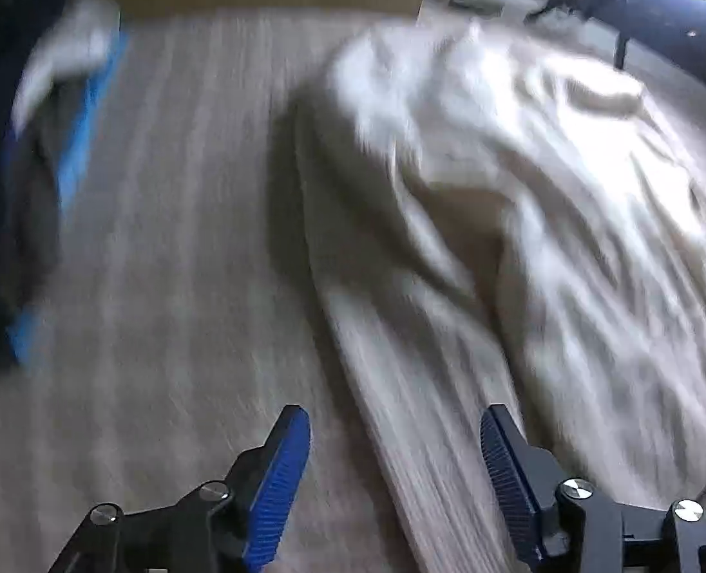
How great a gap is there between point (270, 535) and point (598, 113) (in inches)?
17.40

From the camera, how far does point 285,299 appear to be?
20.3 cm

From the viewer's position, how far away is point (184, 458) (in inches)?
6.38

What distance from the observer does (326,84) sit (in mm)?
258

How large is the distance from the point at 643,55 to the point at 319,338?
81.3 cm

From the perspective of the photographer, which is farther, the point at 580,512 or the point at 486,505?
the point at 486,505

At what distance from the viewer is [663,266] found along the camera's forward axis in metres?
0.259

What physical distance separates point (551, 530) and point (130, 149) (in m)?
0.295

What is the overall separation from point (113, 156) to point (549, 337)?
306mm

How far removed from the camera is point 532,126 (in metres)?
0.288

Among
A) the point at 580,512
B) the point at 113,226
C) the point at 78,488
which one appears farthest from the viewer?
the point at 113,226

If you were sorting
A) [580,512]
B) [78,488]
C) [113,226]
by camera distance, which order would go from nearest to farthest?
[580,512] → [78,488] → [113,226]

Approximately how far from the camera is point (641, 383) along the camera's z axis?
0.210 m

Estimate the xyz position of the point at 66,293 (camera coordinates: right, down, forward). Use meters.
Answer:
(-0.165, 0.001, 0.183)

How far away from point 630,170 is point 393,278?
10.94 inches

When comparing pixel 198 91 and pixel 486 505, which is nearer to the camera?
pixel 486 505

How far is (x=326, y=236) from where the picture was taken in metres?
0.222

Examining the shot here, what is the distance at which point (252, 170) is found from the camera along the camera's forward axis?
0.776 feet

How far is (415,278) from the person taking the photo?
0.218 meters

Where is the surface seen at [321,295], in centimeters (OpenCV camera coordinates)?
(-1.7, 0.4, 20.7)

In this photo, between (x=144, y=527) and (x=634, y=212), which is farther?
(x=634, y=212)

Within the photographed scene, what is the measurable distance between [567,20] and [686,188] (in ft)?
1.313

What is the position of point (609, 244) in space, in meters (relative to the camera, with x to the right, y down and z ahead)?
(0.190, -0.034, 0.250)
